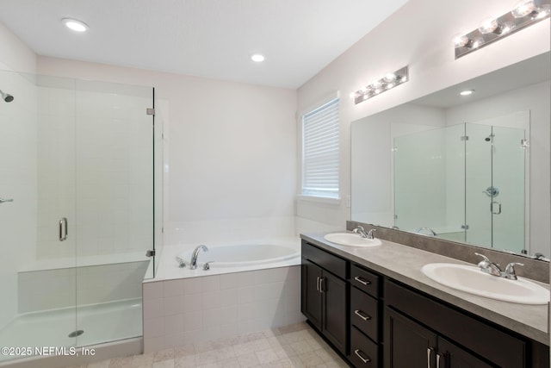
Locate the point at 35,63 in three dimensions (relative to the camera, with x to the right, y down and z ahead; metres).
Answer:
(-2.40, -1.21, 2.67)

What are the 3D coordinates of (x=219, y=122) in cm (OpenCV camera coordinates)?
(-70, -76, 333)

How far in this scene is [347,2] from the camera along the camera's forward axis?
74.7 inches

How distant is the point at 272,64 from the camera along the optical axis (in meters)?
2.88

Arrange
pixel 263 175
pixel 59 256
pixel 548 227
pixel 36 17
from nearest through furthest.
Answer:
pixel 548 227
pixel 36 17
pixel 59 256
pixel 263 175

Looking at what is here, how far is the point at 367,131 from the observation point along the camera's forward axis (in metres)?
2.40

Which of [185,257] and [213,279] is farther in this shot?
[185,257]

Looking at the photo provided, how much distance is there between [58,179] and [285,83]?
2667mm

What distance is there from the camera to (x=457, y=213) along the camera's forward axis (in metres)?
1.66

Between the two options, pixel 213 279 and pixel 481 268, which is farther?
pixel 213 279

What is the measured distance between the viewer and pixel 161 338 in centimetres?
210

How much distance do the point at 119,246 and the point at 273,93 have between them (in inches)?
101

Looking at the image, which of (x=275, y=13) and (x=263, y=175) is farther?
(x=263, y=175)

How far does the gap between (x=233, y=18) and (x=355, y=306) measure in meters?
2.27

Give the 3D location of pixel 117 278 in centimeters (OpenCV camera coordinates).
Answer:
(-155, 93, 261)

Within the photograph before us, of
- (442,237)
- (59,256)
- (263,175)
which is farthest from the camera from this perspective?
(263,175)

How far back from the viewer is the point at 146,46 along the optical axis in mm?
2488

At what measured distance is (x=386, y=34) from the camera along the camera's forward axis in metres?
2.14

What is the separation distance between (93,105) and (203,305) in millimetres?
2167

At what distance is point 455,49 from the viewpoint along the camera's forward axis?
160 cm

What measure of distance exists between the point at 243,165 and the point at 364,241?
1.86m

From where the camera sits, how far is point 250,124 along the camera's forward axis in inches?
137

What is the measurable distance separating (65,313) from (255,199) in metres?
2.18
